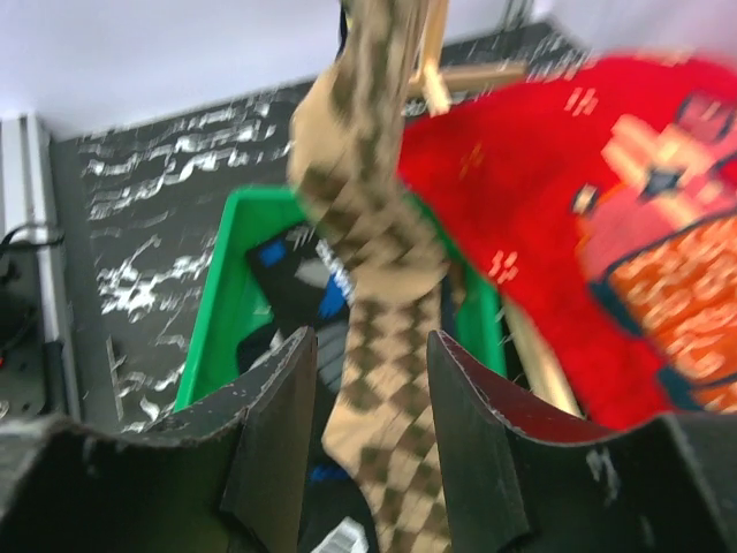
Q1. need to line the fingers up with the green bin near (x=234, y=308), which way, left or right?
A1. Left.

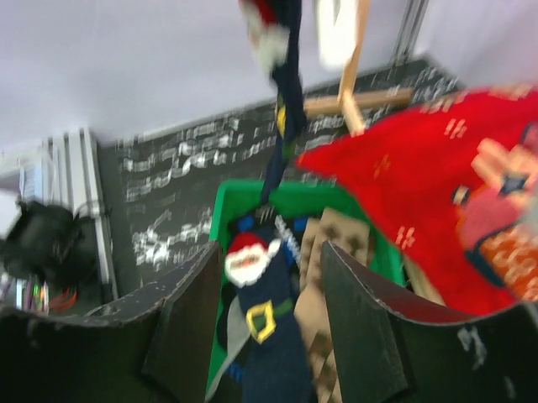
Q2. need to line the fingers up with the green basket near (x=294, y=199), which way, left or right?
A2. Right.

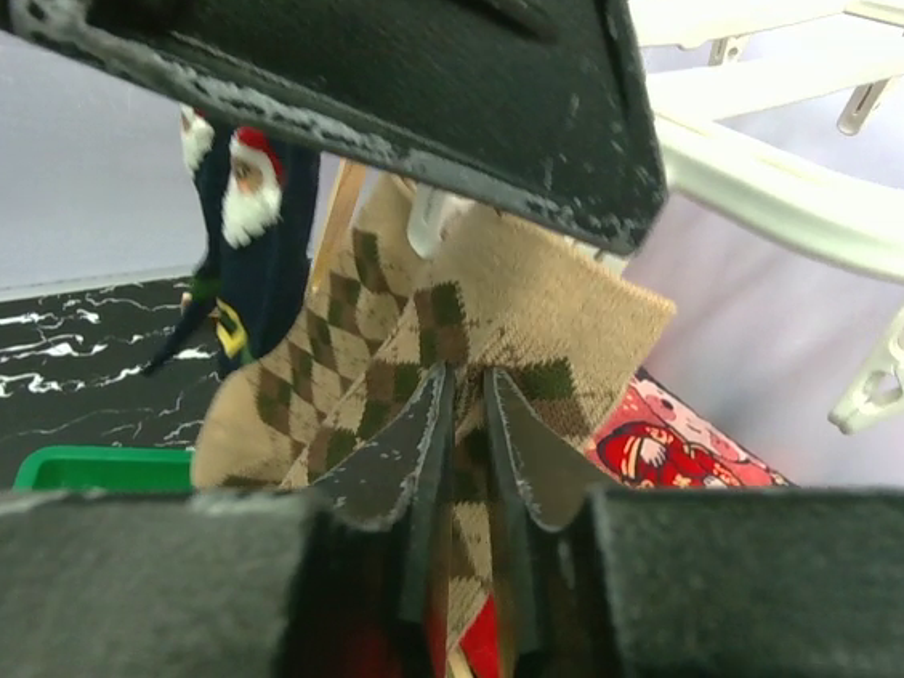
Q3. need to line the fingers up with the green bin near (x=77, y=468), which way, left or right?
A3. Left.

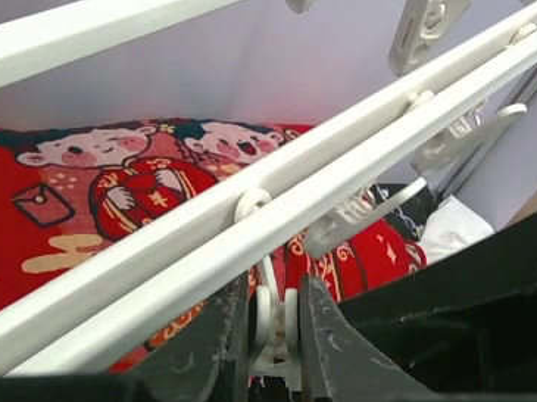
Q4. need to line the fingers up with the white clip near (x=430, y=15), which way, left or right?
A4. Right.

